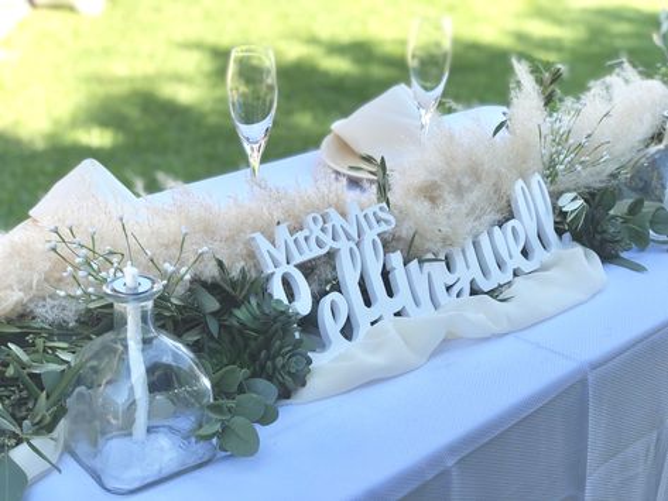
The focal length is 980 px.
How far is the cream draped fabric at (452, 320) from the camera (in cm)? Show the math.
Edge pixels: (290, 399), (605, 271)
Actual size ~ 40.1 cm
Apparent size = sqrt((605 - 290)**2 + (399 - 271)**2) = 340 px
Depth = focal length * actual size / apparent size = 980 * 40.1 / 340 = 115.6 cm
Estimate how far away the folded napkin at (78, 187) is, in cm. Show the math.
Edge pixels: (28, 214), (142, 203)
Actual size ~ 14.6 cm
Apparent size = sqrt((142 - 28)**2 + (214 - 203)**2) = 115 px
Depth = focal length * actual size / apparent size = 980 * 14.6 / 115 = 124.4 cm
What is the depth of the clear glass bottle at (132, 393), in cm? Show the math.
Edge pixels: (130, 266), (130, 492)
Actual size ~ 21.0 cm
Apparent size = 492 - 266 = 226 px
Depth = focal length * actual size / apparent size = 980 * 21.0 / 226 = 91.1 cm
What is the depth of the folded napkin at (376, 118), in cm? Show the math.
Edge pixels: (338, 136), (411, 91)
Actual size ~ 14.8 cm
Apparent size = sqrt((411 - 338)**2 + (136 - 91)**2) = 86 px
Depth = focal length * actual size / apparent size = 980 * 14.8 / 86 = 168.7 cm
